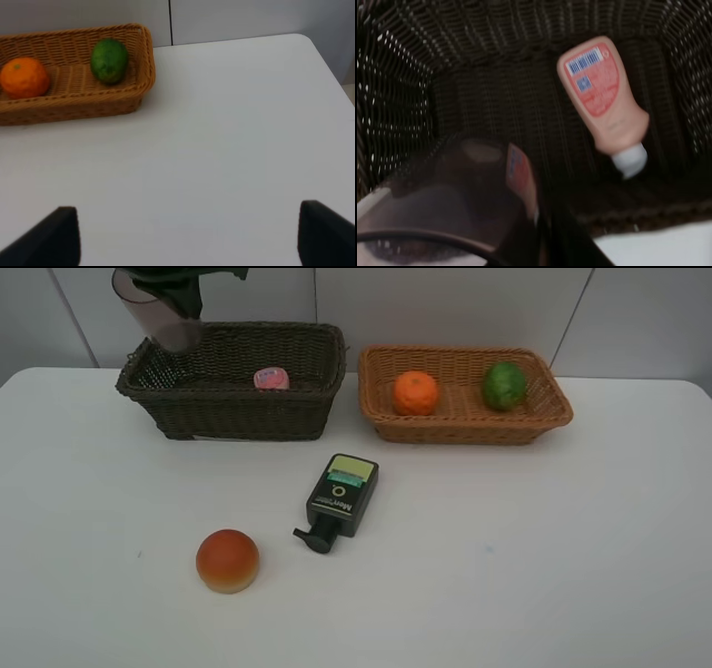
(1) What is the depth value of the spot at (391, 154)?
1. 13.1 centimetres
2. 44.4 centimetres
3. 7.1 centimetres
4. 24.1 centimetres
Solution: 4.
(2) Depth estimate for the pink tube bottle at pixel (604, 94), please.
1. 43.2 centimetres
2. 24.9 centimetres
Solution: 2.
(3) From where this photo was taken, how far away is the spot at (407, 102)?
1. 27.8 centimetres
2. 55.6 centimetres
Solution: 1.
